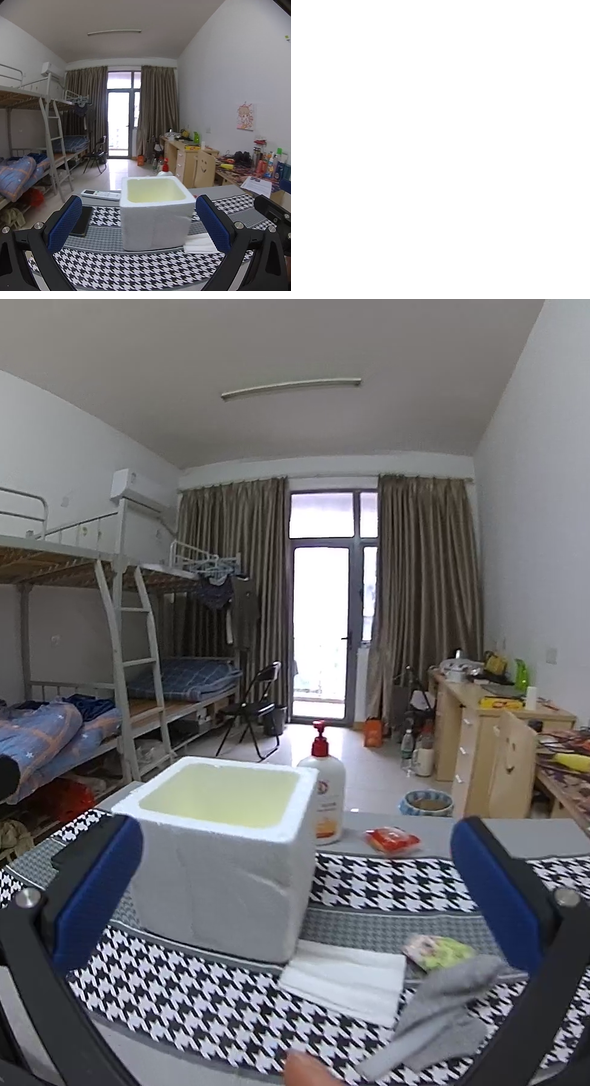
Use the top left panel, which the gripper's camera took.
Report the point-to-point distance between the white remote near (102, 195) and the white foam box near (155, 212).
A: 23 cm
B: 38 cm
C: 8 cm
D: 14 cm
B: 38 cm
How far from the camera would you say the spot at (194, 97) is?
A: 601 cm
B: 276 cm
B: 276 cm
Distance of the spot at (194, 97) relative to the houndstooth tablecloth near (128, 271)?
A: 3102 cm
B: 1435 cm
C: 664 cm
D: 307 cm
D: 307 cm
Between the black phone near (81, 221) and the folded white cloth near (200, 244), what's the distance?
A: 75 cm
B: 39 cm
B: 39 cm
Distance, the spot at (120, 159) to the spot at (102, 168)?
A: 49 cm
B: 29 cm
C: 84 cm
C: 84 cm
What's the z-distance of the houndstooth tablecloth near (128, 271) from the camera?
A: 23 cm
B: 94 cm
C: 46 cm
A: 23 cm
